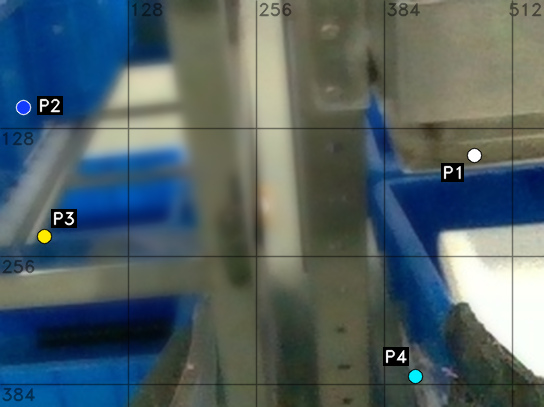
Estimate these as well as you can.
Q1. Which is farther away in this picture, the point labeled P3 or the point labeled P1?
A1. The point labeled P3.

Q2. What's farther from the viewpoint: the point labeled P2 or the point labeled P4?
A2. The point labeled P4.

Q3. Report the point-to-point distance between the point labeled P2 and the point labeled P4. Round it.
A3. 54 cm.

